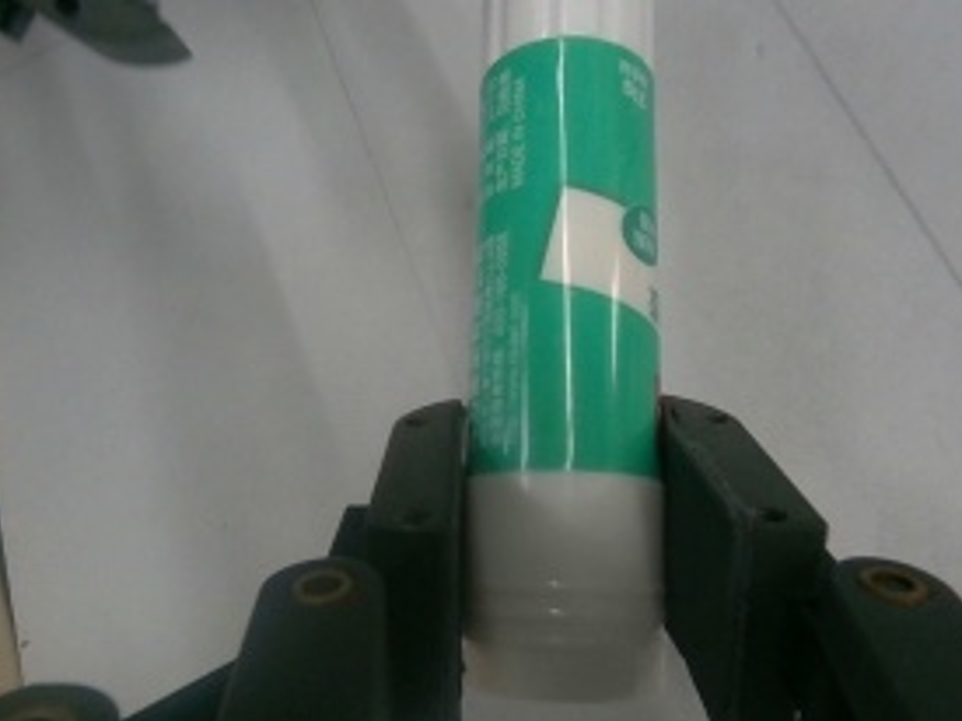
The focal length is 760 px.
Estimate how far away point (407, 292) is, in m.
0.159
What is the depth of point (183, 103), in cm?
18.5
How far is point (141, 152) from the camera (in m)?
0.184
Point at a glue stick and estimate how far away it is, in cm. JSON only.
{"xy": [561, 456], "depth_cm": 7.7}
